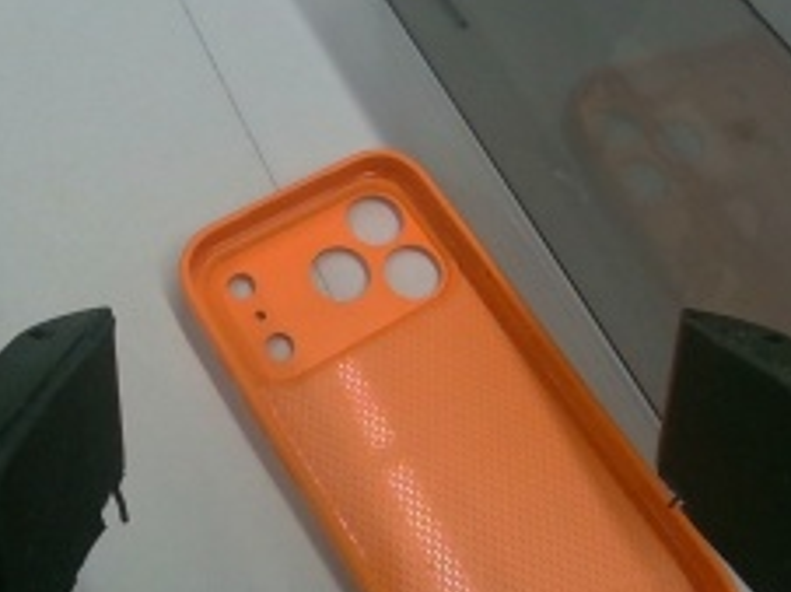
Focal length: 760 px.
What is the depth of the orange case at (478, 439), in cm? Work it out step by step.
Physical size ≈ 7.6 cm
Edge pixels: (330, 539), (574, 375)
Size in pixels = √((574 − 330)² + (539 − 375)²) = 294 px
Distance from the camera = focal length × physical size / size in pixels = 760 × 7.6 / 294 = 19.6 cm
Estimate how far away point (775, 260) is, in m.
0.144
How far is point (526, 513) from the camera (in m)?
0.190
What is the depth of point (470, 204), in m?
0.228
